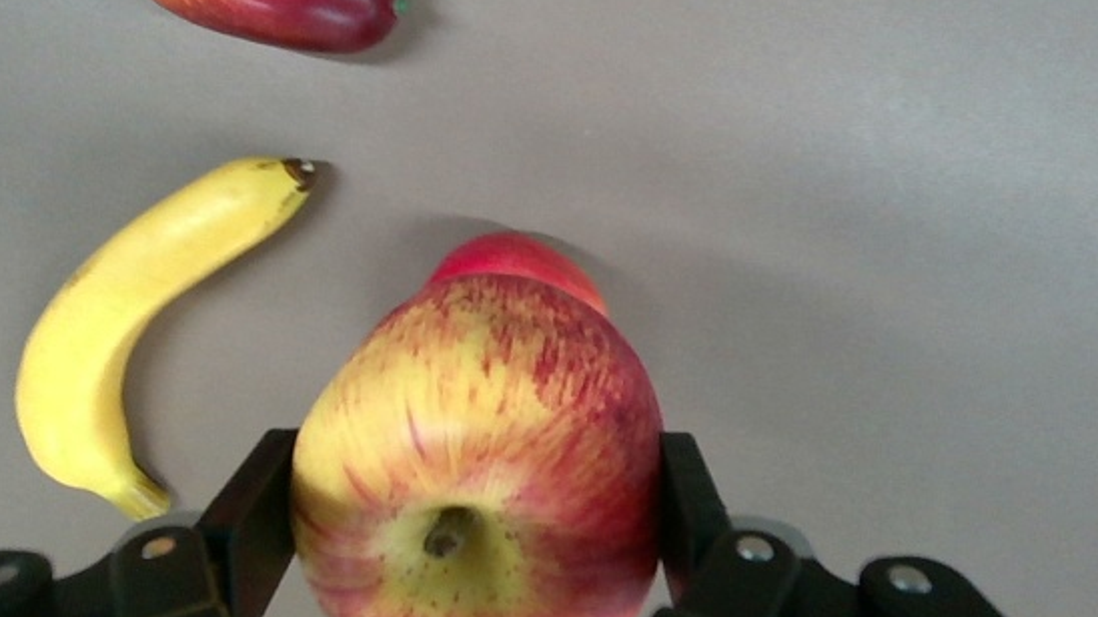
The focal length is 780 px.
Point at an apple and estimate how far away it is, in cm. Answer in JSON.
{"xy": [473, 485], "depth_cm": 12.3}
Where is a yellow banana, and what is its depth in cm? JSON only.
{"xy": [243, 201], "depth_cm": 31.4}
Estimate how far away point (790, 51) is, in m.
0.338
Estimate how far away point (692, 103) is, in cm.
34.2
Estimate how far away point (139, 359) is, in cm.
36.4
